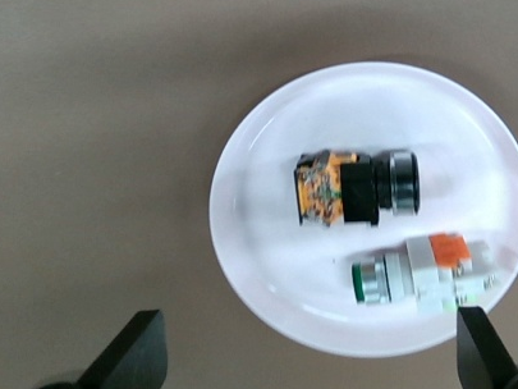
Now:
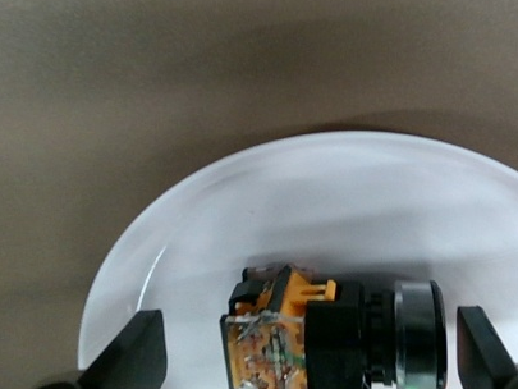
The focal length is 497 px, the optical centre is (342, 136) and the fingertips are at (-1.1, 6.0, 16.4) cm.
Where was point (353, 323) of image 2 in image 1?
[367, 172]
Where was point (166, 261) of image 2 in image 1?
[256, 152]
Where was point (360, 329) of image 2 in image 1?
[371, 176]
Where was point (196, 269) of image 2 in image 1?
[274, 155]
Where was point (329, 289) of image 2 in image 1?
[352, 157]
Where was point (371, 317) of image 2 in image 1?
[377, 170]
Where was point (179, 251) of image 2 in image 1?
[263, 145]
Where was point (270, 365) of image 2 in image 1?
[321, 198]
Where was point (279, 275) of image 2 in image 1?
[323, 154]
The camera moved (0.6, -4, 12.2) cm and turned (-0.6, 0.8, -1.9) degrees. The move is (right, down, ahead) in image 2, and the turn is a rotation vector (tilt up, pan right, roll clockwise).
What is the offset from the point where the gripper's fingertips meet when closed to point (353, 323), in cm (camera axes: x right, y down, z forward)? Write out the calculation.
Match in image 1: (367, 172)
Lens distortion: small
With the camera's turn undone = (367, 172) rotated by (0.6, -0.8, 1.9) degrees = (359, 167)
Disparity in y = 167 - 323 = -156 px
Pixels from centre = 167 - 136 = 31 px
Depth = (focal length * move down - pixels from centre * move ahead) / disparity = (497 * (-4) - 31 * 12.2) / (-156) = (-1988 - 378.2) / (-156) = -2366.2 / (-156) = 15.2 cm
Right of the camera = (x - centre x) * depth / focal length = (353 - 342) * 15.2 / 497 = 0.3 cm
Down from the camera = (y - centre y) * depth / focal length = (323 - 136) * 15.2 / 497 = 5.7 cm
From the fingertips = (right, down, depth) - fingertips = (0.3, 5.7, 15.2) - (-1.1, 6.0, 16.4) = (1.4, -0.3, -1.2) cm
Would closing now pinch that exact spot? yes
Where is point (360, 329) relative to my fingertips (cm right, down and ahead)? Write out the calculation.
Match in image 1: (371, 176)
Lens distortion: small
With the camera's turn undone = (371, 176) rotated by (0.6, -0.8, 1.9) degrees = (363, 172)
Disparity in y = 172 - 329 = -157 px
Pixels from centre = 172 - 136 = 36 px
Depth = (focal length * move down - pixels from centre * move ahead) / disparity = (497 * (-4) - 36 * 12.2) / (-157) = (-1988 - 439.2) / (-157) = -2427.2 / (-157) = 15.5 cm
Right of the camera = (x - centre x) * depth / focal length = (360 - 342) * 15.5 / 497 = 0.6 cm
Down from the camera = (y - centre y) * depth / focal length = (329 - 136) * 15.5 / 497 = 6.0 cm
From the fingertips = (right, down, depth) - fingertips = (0.6, 6.0, 15.5) - (-1.1, 6.0, 16.4) = (1.7, 0.0, -0.9) cm
Would closing now pinch that exact spot? yes
